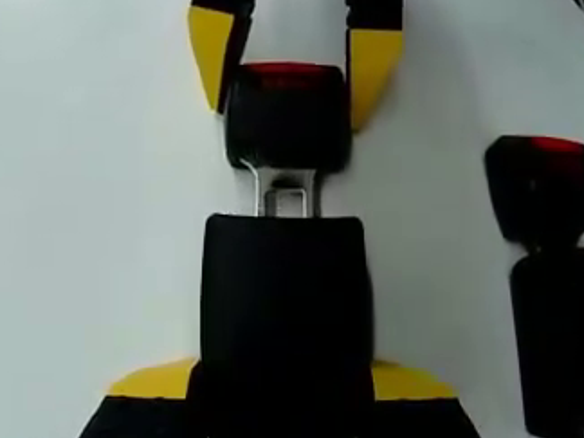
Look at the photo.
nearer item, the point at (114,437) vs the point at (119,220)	the point at (114,437)
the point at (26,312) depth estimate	13.0 cm
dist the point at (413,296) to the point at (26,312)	15.9 cm
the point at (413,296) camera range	14.0 cm
